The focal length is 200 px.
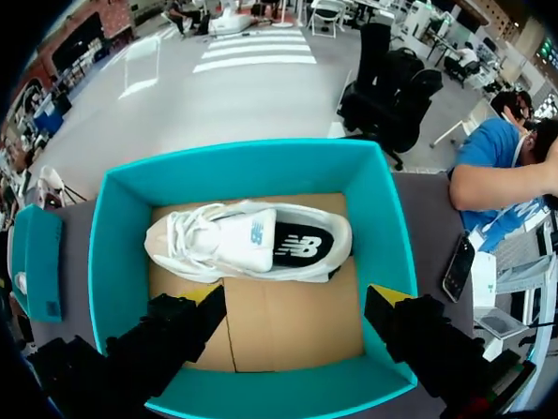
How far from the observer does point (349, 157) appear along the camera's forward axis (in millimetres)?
236

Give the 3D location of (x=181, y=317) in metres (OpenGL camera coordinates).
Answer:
(-0.042, -0.045, -0.067)

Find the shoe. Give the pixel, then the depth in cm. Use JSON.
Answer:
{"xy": [249, 243], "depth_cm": 19.5}

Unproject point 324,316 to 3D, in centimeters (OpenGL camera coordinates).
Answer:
(6.6, -16.2, -26.2)

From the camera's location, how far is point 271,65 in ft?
3.10

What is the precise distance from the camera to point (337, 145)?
8.44 inches

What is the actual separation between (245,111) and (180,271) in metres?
0.92

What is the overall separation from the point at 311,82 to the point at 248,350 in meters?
1.12

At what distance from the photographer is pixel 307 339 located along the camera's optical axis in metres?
0.25

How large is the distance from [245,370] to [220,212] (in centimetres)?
24.6

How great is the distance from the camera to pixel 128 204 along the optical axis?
246 millimetres

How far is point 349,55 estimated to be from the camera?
200.5 cm

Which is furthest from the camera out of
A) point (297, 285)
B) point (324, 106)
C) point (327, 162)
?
point (324, 106)

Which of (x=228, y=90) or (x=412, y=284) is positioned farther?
(x=228, y=90)

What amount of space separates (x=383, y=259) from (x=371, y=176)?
0.345 ft

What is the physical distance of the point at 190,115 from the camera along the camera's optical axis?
3.054 ft

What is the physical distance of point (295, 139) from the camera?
210mm

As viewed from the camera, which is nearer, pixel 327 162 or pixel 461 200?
pixel 327 162
